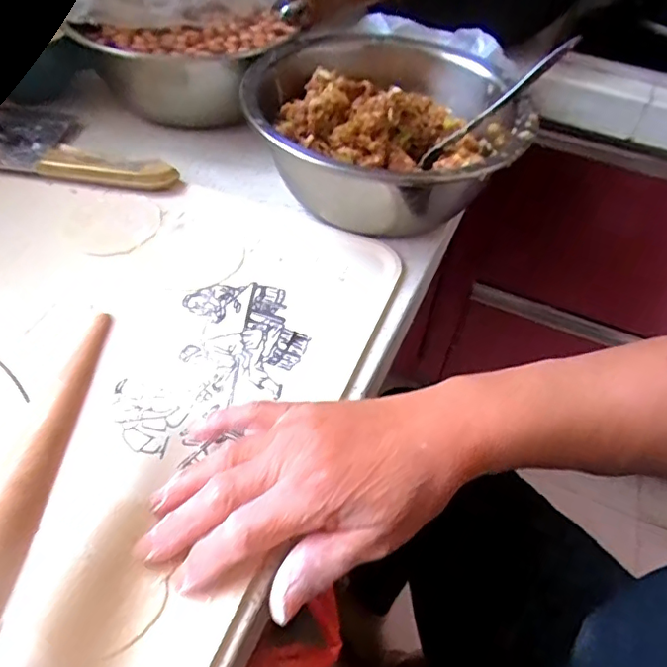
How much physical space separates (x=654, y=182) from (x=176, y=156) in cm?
61.7

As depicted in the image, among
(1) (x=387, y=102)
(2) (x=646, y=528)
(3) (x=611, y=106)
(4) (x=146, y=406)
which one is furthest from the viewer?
(3) (x=611, y=106)

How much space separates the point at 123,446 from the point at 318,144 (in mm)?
267

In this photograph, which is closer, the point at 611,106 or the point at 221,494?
the point at 221,494

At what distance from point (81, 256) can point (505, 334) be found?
2.694ft

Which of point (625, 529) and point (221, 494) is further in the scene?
point (625, 529)

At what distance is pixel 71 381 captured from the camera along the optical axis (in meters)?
0.27

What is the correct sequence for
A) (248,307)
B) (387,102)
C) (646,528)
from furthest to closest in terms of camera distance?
(646,528), (387,102), (248,307)

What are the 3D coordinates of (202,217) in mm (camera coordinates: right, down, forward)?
(-103, -92, 438)

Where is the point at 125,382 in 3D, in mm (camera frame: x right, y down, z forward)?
(-126, 30, 335)

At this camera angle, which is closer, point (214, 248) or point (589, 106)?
point (214, 248)

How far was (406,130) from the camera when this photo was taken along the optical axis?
1.554 ft

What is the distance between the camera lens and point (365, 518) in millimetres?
244

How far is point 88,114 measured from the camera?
0.52m

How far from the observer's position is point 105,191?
444mm

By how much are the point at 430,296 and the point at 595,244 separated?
0.29 m

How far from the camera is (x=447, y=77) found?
19.73 inches

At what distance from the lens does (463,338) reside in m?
1.08

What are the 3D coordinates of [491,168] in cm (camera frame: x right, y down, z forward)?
(10.5, -10.9, 36.9)

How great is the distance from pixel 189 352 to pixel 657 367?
27.2cm

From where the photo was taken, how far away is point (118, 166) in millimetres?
456

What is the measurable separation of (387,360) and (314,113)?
0.20 metres

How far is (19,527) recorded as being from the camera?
0.23 metres
